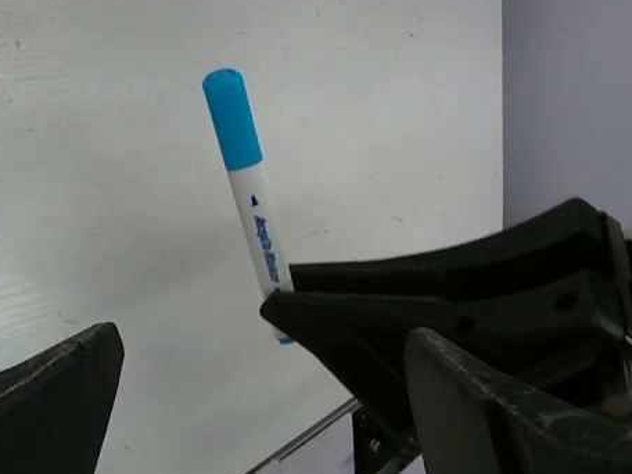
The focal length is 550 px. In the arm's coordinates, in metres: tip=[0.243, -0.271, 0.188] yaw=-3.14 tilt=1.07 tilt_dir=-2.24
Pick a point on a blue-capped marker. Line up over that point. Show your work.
Blue-capped marker: pixel (225, 85)
Going straight down, the gripper lands at: (10, 283)
Gap right in the picture ≈ 0.007 m
Gap up in the picture ≈ 0.071 m
Picture right, in the arm's axes = (cos(yaw), sin(yaw)) = (cos(-3.14), sin(-3.14)) = (-1.000, -0.002)
Picture up, in the arm's axes = (-sin(yaw), cos(yaw)) = (0.002, -1.000)
Move = gap right × picture right + gap up × picture up = 0.007 × (-1.000, -0.002) + 0.071 × (0.002, -1.000) = (-0.007, -0.071) m
Goal = tip + move = (0.243, -0.271) + (-0.007, -0.071) = (0.236, -0.342) m
Length of the move = √((-0.007)² + (-0.071)²) = 0.071 m
Lined up before the move (within 0.02 m)? 0.071 ≥ 0.02, so no
